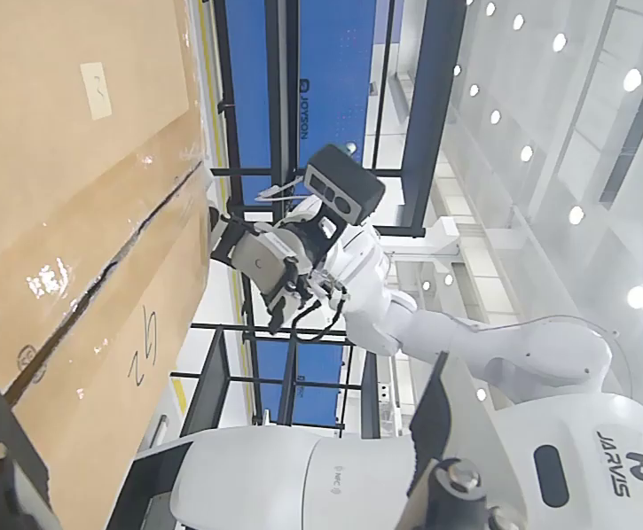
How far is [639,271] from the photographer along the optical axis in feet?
14.34

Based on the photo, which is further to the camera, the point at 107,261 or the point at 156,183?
the point at 156,183

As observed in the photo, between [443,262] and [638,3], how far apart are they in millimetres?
2885

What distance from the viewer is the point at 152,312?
23.5cm

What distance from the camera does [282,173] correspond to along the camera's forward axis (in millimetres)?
1117

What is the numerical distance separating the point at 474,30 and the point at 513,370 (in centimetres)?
640.0

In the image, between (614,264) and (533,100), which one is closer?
(614,264)

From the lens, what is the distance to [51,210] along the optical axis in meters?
0.14

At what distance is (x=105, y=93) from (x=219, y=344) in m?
1.71

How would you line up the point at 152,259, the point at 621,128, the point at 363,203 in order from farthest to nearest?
the point at 621,128 > the point at 363,203 > the point at 152,259

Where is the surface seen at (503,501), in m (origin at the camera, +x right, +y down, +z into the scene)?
(0.035, 0.045, 0.081)

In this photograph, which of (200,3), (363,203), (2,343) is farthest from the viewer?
(200,3)

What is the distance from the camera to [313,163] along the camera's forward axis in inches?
15.10

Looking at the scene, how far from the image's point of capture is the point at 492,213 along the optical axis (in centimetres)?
579.1

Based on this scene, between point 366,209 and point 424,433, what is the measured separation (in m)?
0.29

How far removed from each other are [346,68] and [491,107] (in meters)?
3.70

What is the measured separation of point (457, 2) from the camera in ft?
2.92

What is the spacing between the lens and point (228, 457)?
0.56 metres

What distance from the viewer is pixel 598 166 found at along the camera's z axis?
4.77 metres

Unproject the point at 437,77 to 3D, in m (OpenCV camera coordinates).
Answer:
(0.233, -0.381, 1.001)

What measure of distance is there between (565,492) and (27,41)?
0.53 meters

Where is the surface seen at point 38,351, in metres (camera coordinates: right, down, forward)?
(-0.096, 0.028, 0.128)

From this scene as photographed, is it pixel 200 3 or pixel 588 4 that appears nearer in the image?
pixel 200 3
